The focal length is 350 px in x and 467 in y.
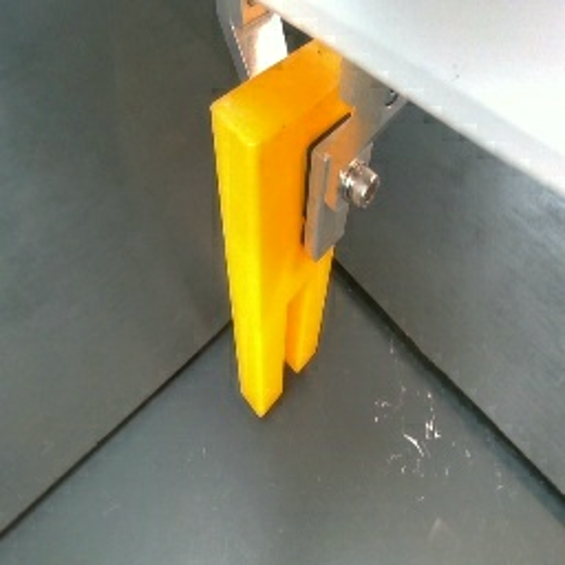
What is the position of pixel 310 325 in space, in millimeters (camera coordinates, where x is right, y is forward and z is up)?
(21, 213, -19)

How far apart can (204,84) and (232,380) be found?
0.505ft

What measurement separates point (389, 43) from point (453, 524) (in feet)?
0.697

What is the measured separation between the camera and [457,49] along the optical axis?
0.203ft

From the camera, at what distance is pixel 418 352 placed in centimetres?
24.7

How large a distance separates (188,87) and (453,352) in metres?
0.221

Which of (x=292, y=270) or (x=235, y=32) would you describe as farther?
(x=292, y=270)

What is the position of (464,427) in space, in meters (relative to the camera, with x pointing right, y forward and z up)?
(0.126, 0.229, -0.071)

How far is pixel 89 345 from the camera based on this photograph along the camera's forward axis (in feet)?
0.683

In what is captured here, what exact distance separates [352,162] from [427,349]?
0.540ft

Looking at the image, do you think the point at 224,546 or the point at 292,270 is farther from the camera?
the point at 224,546

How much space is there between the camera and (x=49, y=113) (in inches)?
7.52

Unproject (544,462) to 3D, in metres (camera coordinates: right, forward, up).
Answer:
(0.160, 0.204, -0.079)

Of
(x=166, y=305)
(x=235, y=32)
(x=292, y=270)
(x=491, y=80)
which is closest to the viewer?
(x=491, y=80)

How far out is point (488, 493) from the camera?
0.210 meters

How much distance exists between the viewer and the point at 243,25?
11.7 cm

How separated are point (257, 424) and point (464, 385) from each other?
138 millimetres

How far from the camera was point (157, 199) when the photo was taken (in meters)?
0.224

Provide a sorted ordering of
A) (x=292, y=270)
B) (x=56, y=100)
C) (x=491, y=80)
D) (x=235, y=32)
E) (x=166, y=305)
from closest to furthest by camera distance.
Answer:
(x=491, y=80) < (x=235, y=32) < (x=292, y=270) < (x=56, y=100) < (x=166, y=305)

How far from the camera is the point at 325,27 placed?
0.075m

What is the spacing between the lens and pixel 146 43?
0.214 metres
